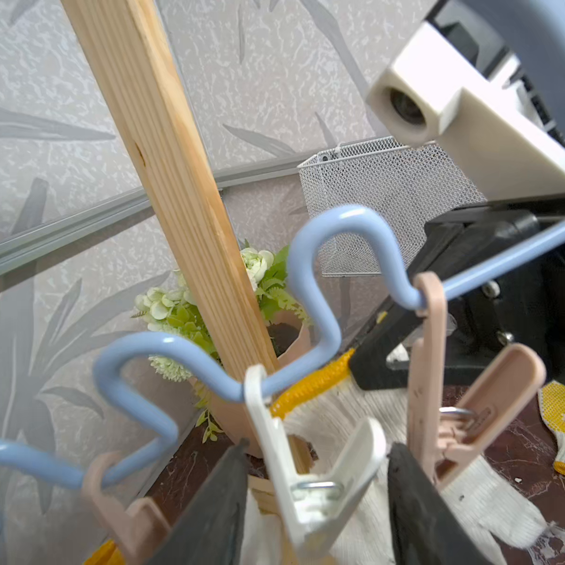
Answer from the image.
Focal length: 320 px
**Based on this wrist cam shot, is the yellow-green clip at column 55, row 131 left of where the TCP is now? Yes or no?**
I can't find the yellow-green clip in this picture.

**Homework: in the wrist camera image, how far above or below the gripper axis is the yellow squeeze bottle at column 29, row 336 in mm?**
I can't see the yellow squeeze bottle here.

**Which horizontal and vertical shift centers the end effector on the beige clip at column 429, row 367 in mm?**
It needs 37 millimetres to the right and 18 millimetres up.

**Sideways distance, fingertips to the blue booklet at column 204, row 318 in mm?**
I don't see the blue booklet anywhere in the frame.

